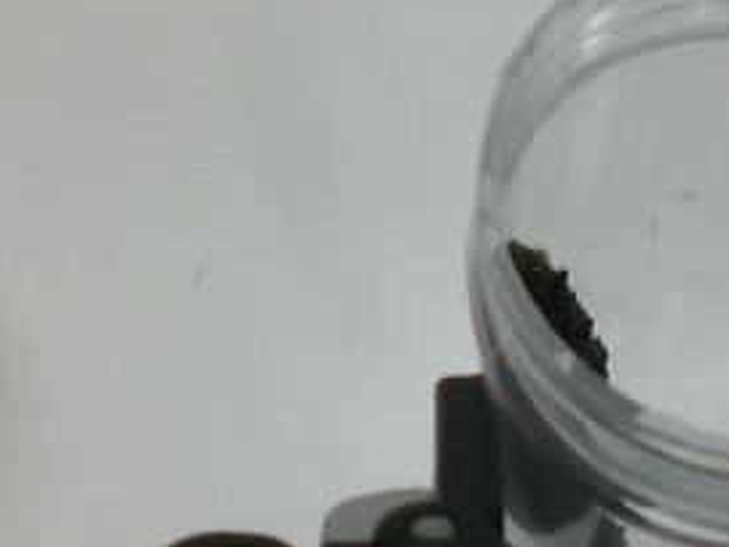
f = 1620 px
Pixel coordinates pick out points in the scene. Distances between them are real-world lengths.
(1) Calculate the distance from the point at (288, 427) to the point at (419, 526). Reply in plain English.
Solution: Straight line: 373 mm.
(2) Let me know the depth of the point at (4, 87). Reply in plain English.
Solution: The depth is 460 mm.
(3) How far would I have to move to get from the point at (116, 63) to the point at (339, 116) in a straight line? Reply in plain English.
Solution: Just about 99 mm.
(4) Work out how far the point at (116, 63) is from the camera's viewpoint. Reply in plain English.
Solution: Maybe 494 mm.
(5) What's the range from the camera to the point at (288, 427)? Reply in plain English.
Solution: Maybe 519 mm.
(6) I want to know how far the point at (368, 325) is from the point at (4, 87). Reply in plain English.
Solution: I'd say 157 mm.
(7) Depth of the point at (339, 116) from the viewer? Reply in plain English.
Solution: 567 mm or so.
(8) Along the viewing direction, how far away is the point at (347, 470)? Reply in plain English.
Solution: I'd say 536 mm.
